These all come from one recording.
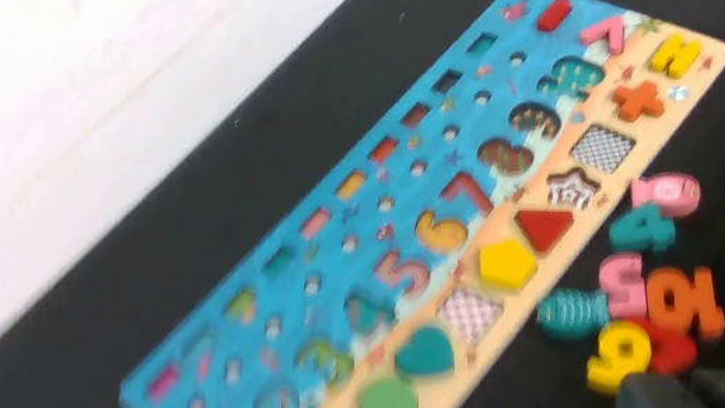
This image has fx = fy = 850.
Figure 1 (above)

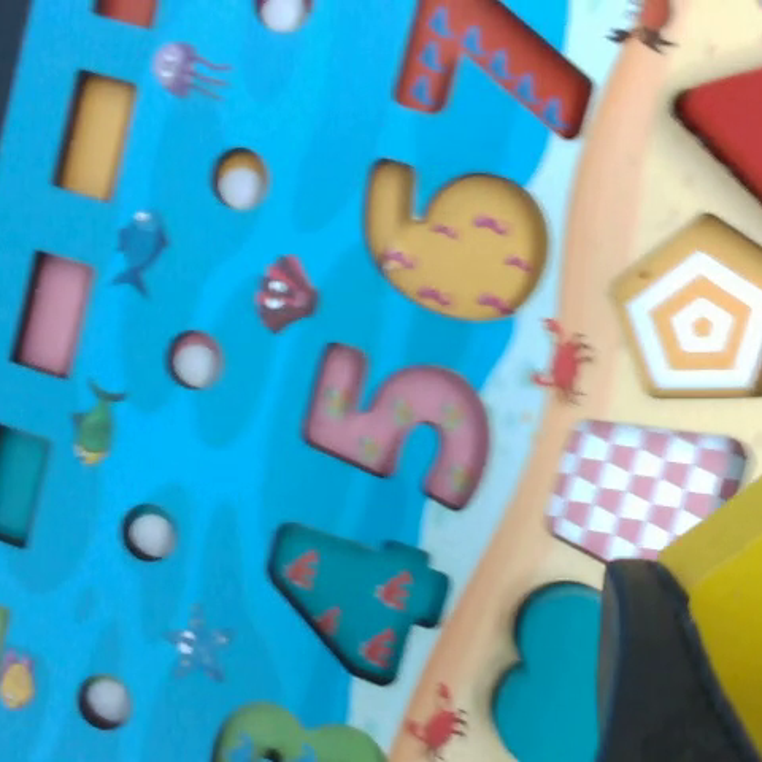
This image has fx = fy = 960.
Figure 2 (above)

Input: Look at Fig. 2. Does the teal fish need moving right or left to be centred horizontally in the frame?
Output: right
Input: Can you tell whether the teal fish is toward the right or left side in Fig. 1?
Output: right
